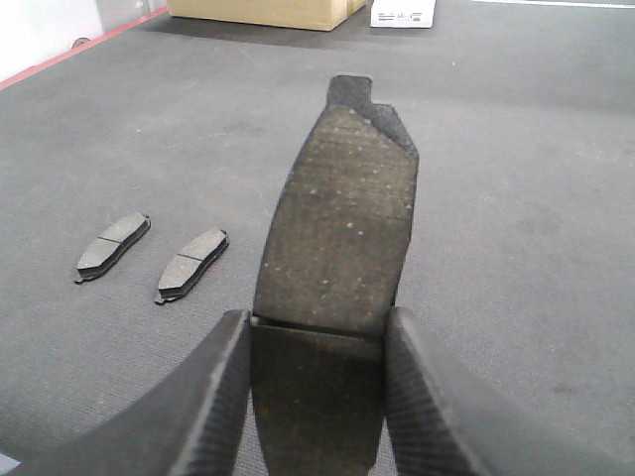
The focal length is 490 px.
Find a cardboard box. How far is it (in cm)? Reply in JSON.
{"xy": [294, 14], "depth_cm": 114.5}
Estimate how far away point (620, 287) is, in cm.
47.0
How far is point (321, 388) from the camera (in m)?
0.122
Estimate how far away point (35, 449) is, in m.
0.378
